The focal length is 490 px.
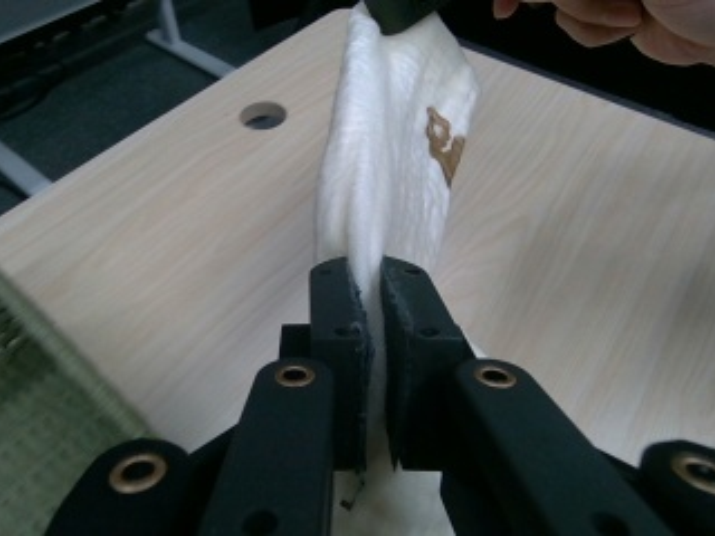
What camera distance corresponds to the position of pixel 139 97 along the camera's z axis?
63.99 inches

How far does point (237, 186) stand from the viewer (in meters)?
0.441

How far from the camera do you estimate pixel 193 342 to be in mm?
343

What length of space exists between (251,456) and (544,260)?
385 mm

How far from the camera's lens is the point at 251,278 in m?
0.380

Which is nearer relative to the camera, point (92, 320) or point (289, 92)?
point (92, 320)

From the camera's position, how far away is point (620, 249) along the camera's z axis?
0.416 meters

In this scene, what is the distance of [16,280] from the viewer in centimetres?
36.6

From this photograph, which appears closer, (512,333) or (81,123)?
(512,333)

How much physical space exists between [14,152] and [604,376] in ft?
5.586

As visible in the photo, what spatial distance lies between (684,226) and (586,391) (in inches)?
7.83

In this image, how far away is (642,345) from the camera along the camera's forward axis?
36.3 cm

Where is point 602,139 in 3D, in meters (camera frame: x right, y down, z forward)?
(0.244, -0.129, 0.502)

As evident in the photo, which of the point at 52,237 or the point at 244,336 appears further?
the point at 52,237

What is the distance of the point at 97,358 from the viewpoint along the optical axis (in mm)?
331

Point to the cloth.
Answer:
[385,168]

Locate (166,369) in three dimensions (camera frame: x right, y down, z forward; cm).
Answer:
(-13.4, 7.1, 33.0)

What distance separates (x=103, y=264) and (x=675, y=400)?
43.1cm
